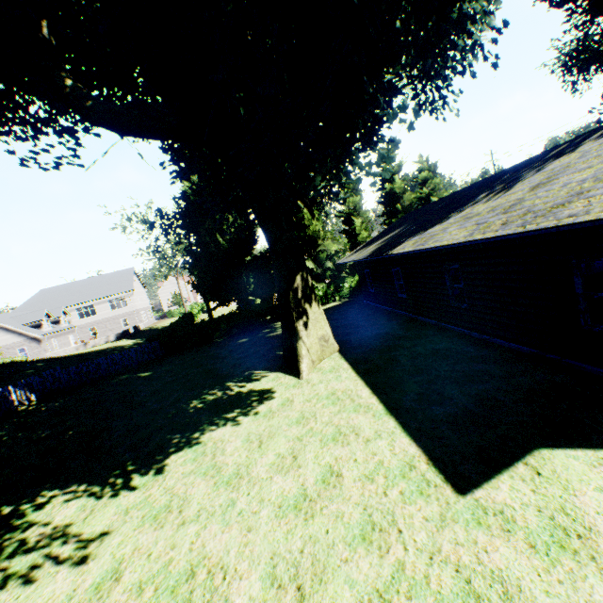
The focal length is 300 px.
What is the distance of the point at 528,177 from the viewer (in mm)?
9648

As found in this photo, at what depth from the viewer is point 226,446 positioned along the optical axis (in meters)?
8.08

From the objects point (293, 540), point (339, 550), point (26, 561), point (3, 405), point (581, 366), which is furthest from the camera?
point (3, 405)

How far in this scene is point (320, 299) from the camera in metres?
28.8

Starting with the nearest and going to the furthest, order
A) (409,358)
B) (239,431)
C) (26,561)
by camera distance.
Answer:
(26,561), (239,431), (409,358)

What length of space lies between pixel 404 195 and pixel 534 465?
3101 cm

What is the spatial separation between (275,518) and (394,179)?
32743 mm

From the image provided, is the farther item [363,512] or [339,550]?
[363,512]

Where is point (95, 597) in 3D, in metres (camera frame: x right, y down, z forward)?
(-3.20, 4.60, 4.68)

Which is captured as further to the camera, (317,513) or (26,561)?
(26,561)

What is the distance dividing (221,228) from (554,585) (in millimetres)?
32572

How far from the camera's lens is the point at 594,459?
4695 millimetres

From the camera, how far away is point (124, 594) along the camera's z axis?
4609 millimetres

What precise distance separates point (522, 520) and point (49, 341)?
54631 millimetres

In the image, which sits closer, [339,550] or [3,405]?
[339,550]

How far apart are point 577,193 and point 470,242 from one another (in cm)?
220

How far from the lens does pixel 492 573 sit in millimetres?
3576

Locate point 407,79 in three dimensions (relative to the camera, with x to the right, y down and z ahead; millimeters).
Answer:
(4779, -10004, 13594)

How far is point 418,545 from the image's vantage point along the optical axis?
4133 mm

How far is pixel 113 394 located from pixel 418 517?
1557 cm

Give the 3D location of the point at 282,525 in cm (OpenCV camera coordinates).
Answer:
(-32, 376, 507)

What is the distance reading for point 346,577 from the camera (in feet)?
13.1

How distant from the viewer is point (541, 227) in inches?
221
